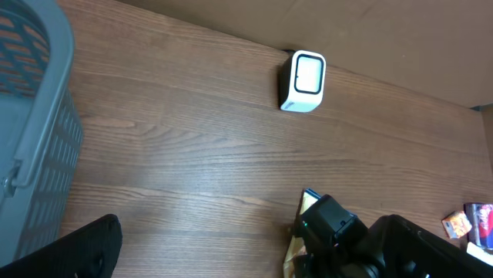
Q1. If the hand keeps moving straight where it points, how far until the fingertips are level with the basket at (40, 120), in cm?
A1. Something like 11cm.

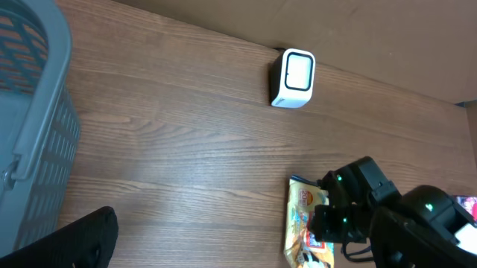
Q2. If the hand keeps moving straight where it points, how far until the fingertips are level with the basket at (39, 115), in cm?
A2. Something like 11cm.

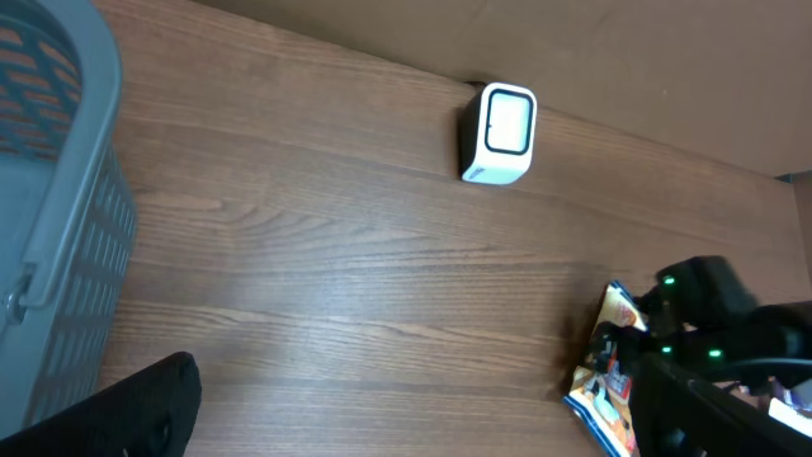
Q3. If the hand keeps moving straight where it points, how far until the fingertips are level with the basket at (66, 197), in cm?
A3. Something like 11cm.

